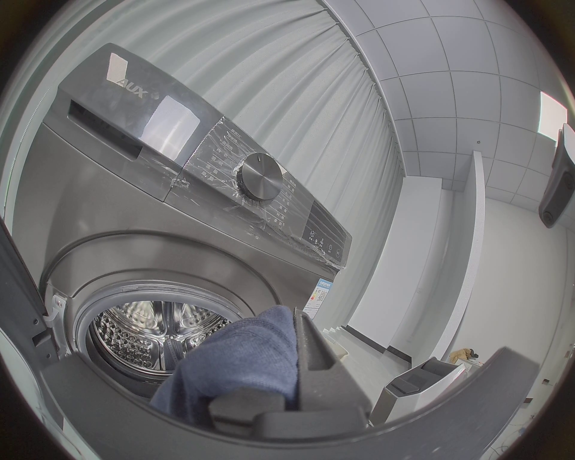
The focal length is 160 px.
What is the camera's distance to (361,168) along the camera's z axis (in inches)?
53.46

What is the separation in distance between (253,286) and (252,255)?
0.195 ft

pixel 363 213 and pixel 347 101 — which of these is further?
pixel 363 213

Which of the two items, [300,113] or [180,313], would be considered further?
[300,113]

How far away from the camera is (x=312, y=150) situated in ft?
3.20

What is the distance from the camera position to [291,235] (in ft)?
0.76

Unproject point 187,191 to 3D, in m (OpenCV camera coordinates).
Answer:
(-0.105, -0.040, 0.143)

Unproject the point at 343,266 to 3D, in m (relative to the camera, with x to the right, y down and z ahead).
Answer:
(0.130, 0.087, 0.350)

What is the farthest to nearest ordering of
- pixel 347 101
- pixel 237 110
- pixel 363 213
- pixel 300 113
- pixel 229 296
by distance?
pixel 363 213, pixel 347 101, pixel 300 113, pixel 237 110, pixel 229 296

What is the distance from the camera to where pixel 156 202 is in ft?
0.42

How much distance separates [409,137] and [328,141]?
179.7 centimetres

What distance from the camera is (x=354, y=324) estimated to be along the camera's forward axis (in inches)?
78.55

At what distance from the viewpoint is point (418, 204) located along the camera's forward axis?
2.08 metres

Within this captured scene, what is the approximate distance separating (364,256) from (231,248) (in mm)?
1940

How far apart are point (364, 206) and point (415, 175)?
6.257 ft

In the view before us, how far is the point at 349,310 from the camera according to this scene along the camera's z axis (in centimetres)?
200.0

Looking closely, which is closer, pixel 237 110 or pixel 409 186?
pixel 237 110

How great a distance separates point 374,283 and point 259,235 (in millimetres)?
2433

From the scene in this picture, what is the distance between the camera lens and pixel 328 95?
954mm

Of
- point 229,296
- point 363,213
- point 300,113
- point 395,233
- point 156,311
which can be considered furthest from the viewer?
point 395,233

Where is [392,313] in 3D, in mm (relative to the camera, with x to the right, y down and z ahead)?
(1450, 1168, 1739)

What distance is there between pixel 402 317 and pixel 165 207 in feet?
8.41

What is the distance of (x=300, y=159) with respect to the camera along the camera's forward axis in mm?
929
